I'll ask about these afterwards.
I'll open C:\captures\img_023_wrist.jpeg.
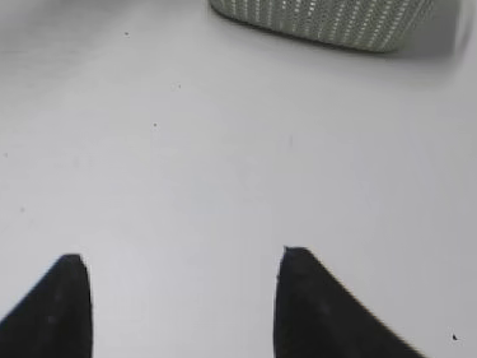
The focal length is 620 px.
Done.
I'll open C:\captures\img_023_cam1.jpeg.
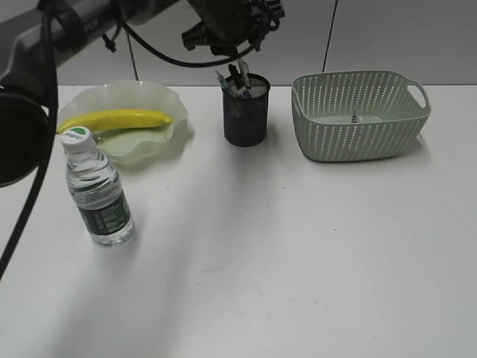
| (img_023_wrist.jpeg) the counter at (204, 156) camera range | 43.6 cm |
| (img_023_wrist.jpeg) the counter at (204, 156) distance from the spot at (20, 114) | 13.7 cm |
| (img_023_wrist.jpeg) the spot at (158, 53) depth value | 49.7 cm |
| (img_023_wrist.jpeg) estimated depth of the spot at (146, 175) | 42.0 cm |
